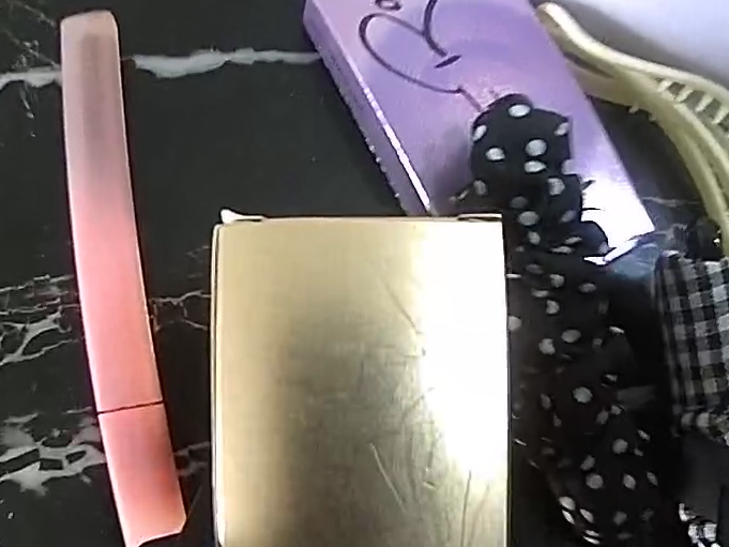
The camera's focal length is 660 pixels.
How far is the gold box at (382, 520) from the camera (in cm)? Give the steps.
True size ≈ 4.3 cm
Edges: (215, 520), (505, 520)
Size in pixels = 505 - 215 = 290 px
Distance = focal length × true size / size in pixels = 660 × 4.3 / 290 = 9.8 cm
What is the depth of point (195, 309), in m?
0.14
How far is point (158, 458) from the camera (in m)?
0.13
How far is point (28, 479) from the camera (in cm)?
13.4
